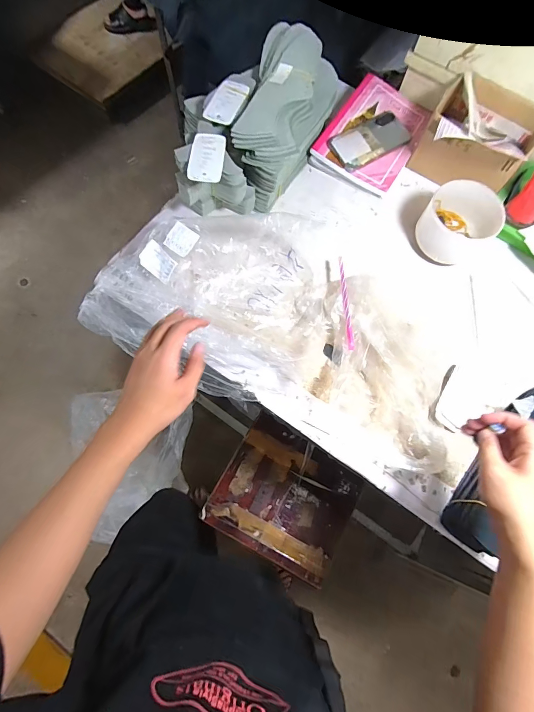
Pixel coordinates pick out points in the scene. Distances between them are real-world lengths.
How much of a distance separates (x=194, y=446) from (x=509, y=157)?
4.039 ft

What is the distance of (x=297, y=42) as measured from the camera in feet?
2.078

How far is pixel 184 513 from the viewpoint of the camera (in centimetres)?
72.6

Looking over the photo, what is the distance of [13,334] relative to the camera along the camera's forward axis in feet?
5.091

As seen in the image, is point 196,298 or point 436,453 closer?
point 436,453

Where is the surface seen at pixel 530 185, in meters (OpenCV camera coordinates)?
(0.465, -0.300, 0.628)

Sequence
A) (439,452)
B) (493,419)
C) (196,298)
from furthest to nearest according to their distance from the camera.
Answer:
(196,298) → (439,452) → (493,419)

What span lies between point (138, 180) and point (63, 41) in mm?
862

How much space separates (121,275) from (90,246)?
136.4 centimetres

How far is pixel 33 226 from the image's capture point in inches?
66.99

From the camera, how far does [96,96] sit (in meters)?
1.968

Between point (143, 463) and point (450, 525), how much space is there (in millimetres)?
1048

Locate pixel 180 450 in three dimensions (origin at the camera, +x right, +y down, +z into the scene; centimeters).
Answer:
(-31.5, 34.2, 129.5)

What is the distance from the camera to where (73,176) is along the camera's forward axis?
1869 mm

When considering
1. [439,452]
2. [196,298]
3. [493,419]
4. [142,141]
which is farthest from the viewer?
[142,141]

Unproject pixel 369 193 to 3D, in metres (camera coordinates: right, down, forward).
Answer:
(0.208, -0.331, 0.724)

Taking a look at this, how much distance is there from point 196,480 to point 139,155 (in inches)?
64.77

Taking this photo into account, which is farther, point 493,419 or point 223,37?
point 223,37

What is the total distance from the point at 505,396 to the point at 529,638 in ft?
1.264

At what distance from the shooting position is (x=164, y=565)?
20.71 inches

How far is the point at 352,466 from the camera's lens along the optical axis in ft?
1.821

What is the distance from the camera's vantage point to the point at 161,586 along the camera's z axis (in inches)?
19.15

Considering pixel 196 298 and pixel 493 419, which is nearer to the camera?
pixel 493 419
